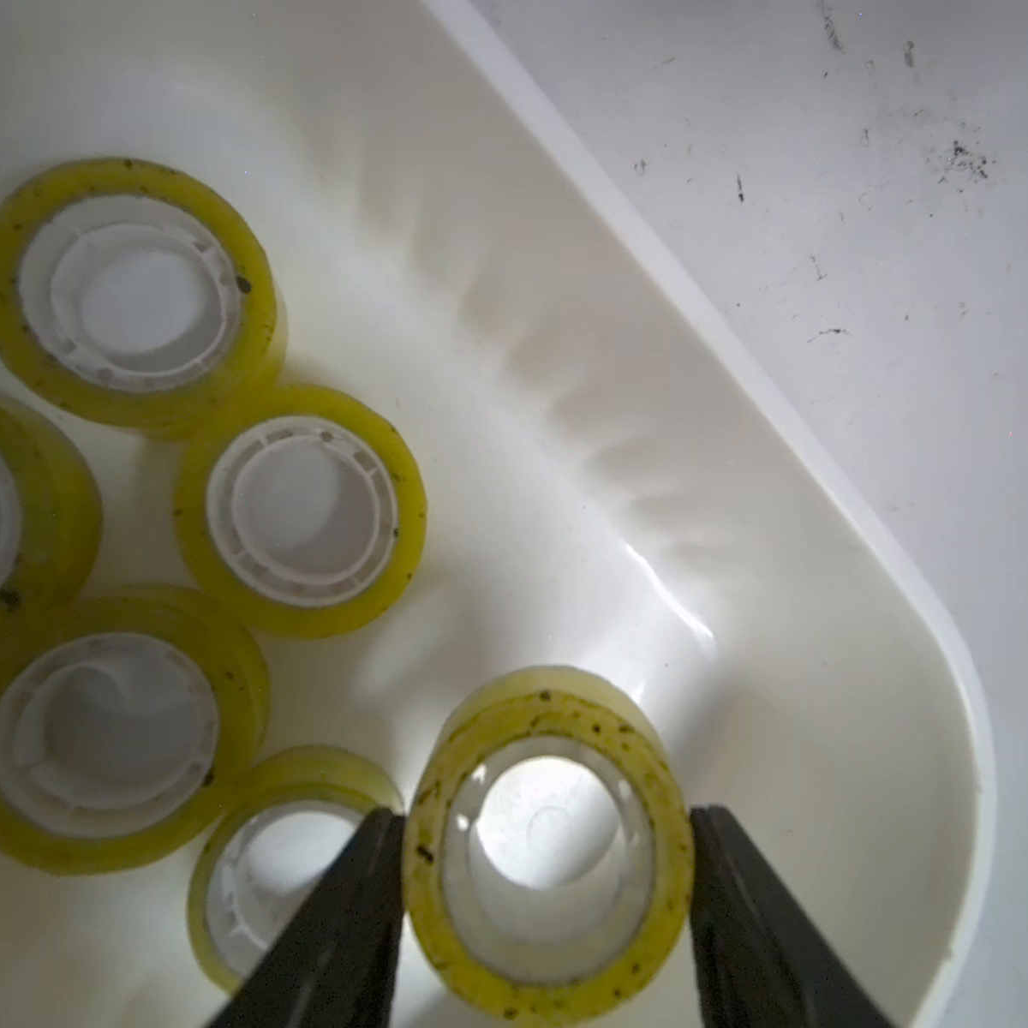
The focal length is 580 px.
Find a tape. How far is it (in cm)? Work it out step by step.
Location: (546, 954)
Opposite edges: (404, 845), (691, 845)
Size in pixels = 691 - 404 = 287 px
Real size: about 4.2 cm
Distance = focal length * real size / size in pixels = 580 * 4.2 / 287 = 8.5 cm
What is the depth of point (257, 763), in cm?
12.1
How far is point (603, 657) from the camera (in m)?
0.152
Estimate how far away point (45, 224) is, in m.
0.106
